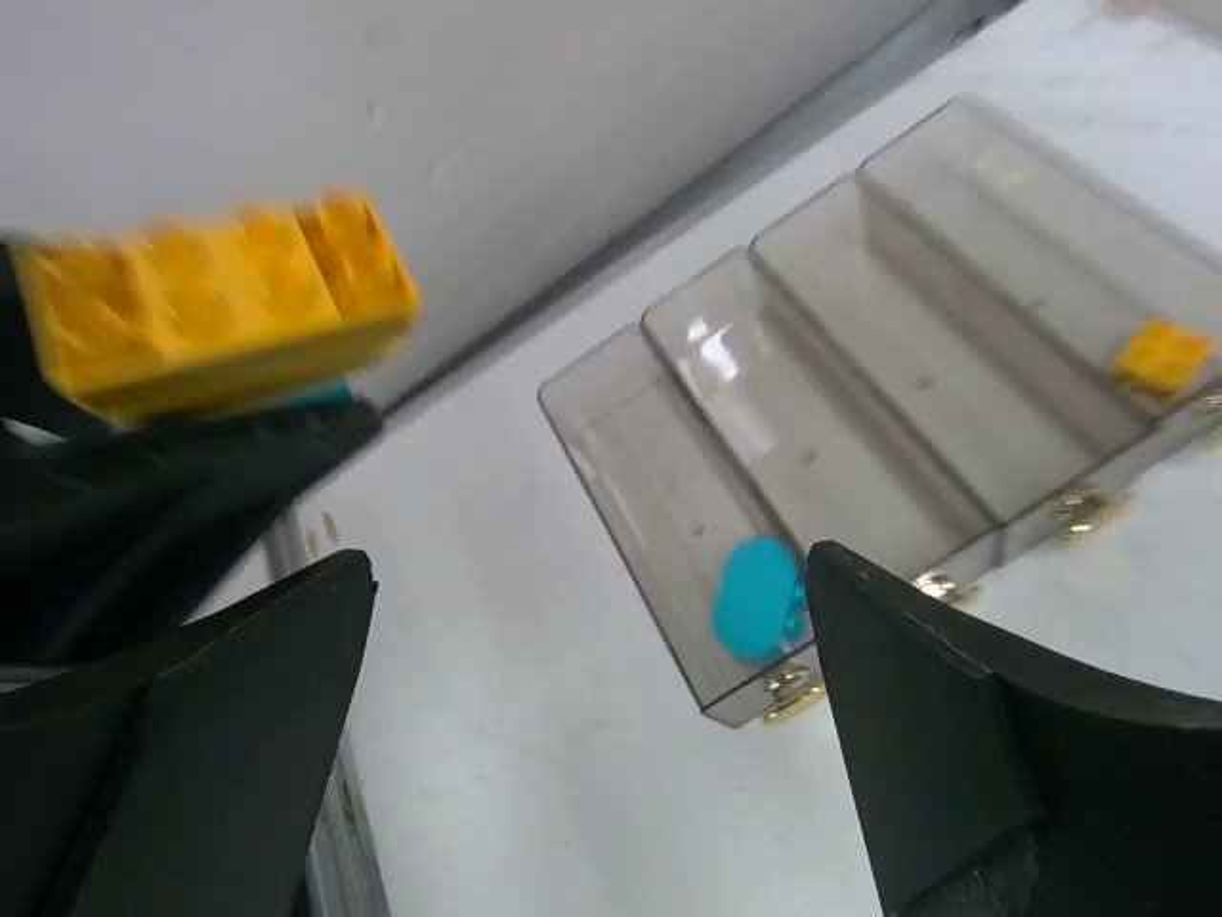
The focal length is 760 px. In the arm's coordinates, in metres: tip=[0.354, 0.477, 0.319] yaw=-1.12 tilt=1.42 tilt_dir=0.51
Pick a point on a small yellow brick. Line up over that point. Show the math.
Small yellow brick: pixel (1161, 356)
Spot straight below the gripper: (805, 773)
Gap right in the image ≈ 0.207 m
Gap up in the image ≈ 0.177 m
Image right, in the arm's axes = (cos(yaw), sin(yaw)) = (cos(-1.12), sin(-1.12)) = (0.436, -0.900)
Image up, in the arm's axes = (-sin(yaw), cos(yaw)) = (0.900, 0.436)
Move = gap right × image right + gap up × image up = 0.207 × (0.436, -0.900) + 0.177 × (0.900, 0.436) = (0.250, -0.109) m
New position = tip + move = (0.354, 0.477) + (0.250, -0.109) = (0.604, 0.368) m
Distance to move = √(0.250² + (-0.109)²) = 0.273 m
Lined up before moving (within 0.02 m)? 0.273 ≥ 0.02, so no
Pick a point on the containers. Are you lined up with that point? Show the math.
Containers: pixel (631, 459)
Spot straight below the gripper: (805, 773)
Gap right in the image ≈ -0.085 m
Gap up in the image ≈ 0.196 m
Image right, in the arm's axes = (cos(yaw), sin(yaw)) = (cos(-1.12), sin(-1.12)) = (0.436, -0.900)
Image up, in the arm's axes = (-sin(yaw), cos(yaw)) = (0.900, 0.436)
Move = gap right × image right + gap up × image up = -0.085 × (0.436, -0.900) + 0.196 × (0.900, 0.436) = (0.139, 0.162) m
New position = tip + move = (0.354, 0.477) + (0.139, 0.162) = (0.493, 0.639) m
Distance to move = √(0.139² + 0.162²) = 0.213 m
Lined up (within 0.02 m)? 0.213 ≥ 0.02, so no
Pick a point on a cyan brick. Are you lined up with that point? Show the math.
Cyan brick: pixel (758, 595)
Spot straight below the gripper: (805, 773)
Gap right in the image ≈ -0.007 m
Gap up in the image ≈ 0.081 m
Image right, in the arm's axes = (cos(yaw), sin(yaw)) = (cos(-1.12), sin(-1.12)) = (0.436, -0.900)
Image up, in the arm's axes = (-sin(yaw), cos(yaw)) = (0.900, 0.436)
Move = gap right × image right + gap up × image up = -0.007 × (0.436, -0.900) + 0.081 × (0.900, 0.436) = (0.070, 0.042) m
New position = tip + move = (0.354, 0.477) + (0.070, 0.042) = (0.424, 0.519) m
Distance to move = √(0.070² + 0.042²) = 0.082 m
Lined up (within 0.02 m)? 0.082 ≥ 0.02, so no
